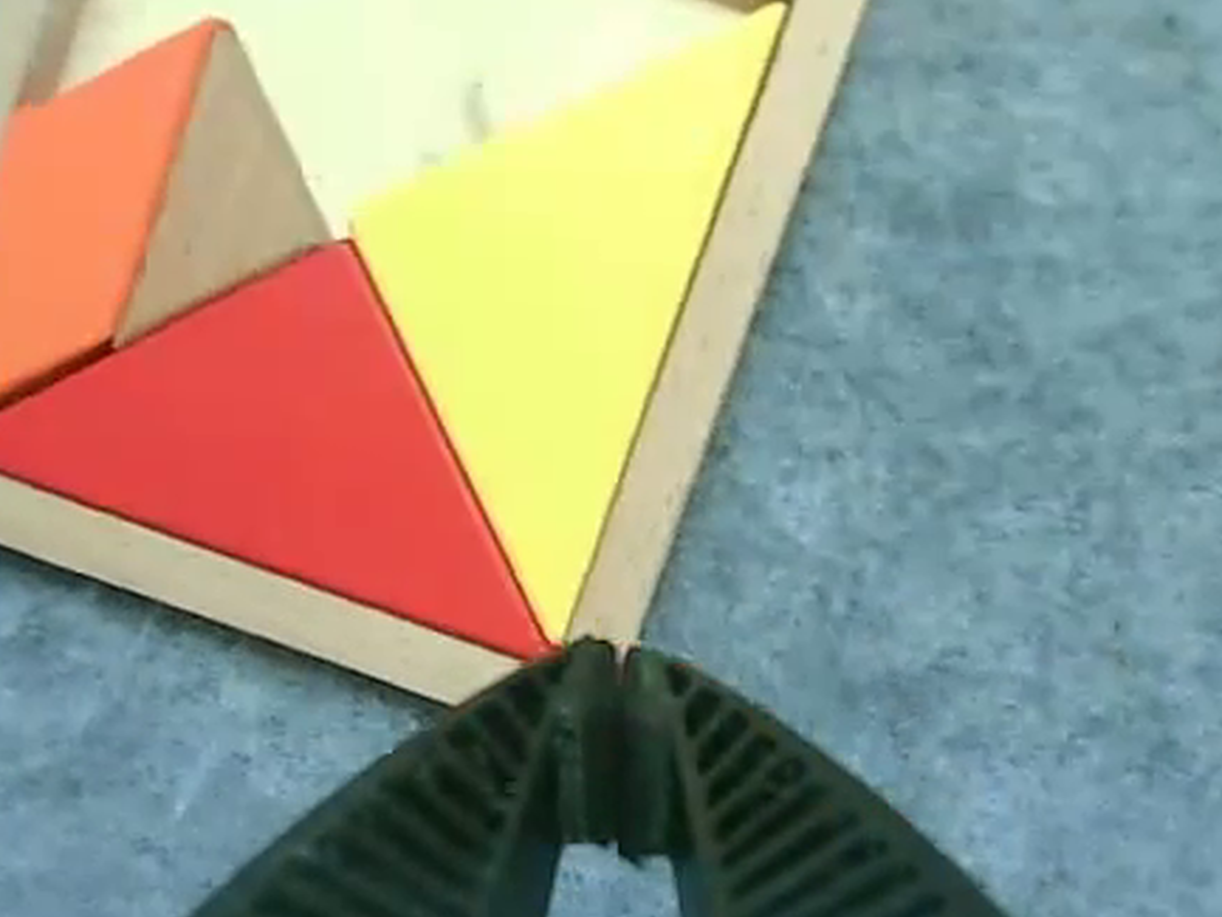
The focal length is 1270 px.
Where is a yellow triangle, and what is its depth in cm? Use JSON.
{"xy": [534, 260], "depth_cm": 17.6}
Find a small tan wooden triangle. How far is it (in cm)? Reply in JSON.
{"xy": [241, 213], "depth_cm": 17.9}
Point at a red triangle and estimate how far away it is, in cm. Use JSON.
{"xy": [263, 430], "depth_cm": 17.9}
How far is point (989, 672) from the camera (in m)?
0.18
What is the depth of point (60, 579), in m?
0.19
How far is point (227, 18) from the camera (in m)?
0.18
